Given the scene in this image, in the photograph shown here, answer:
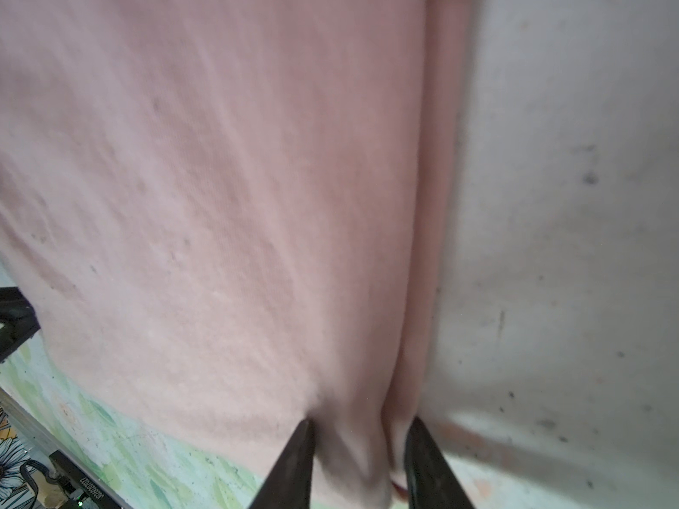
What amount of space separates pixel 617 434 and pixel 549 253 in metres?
0.045

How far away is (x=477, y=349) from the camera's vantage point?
0.072m

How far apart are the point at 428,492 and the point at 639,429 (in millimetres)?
49

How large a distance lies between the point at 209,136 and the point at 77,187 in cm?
6.5

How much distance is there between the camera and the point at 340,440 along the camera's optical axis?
0.092 m

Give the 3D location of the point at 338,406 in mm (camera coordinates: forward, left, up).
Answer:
(90, 0, -45)

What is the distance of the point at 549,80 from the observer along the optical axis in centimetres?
5.1

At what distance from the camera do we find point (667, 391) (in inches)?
2.12

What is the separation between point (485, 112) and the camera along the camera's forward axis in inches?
2.22

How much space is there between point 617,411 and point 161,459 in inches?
10.96

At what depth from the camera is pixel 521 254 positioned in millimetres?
61

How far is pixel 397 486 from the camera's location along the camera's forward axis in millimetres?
97

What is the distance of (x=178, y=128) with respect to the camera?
0.070 metres

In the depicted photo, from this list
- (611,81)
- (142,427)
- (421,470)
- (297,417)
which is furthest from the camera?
(142,427)

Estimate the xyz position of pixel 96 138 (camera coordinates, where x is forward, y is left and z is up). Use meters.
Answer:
(0.087, 0.067, 0.030)

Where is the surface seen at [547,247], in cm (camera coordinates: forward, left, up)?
(5.8, -4.4, 0.1)

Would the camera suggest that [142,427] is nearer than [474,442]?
No

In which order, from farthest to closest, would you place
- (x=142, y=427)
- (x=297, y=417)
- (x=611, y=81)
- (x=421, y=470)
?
(x=142, y=427) → (x=297, y=417) → (x=421, y=470) → (x=611, y=81)

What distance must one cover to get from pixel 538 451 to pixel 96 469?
46.6 centimetres

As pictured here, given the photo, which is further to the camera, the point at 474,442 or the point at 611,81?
the point at 474,442

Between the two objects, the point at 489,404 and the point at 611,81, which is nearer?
the point at 611,81

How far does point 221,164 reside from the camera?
6.8cm
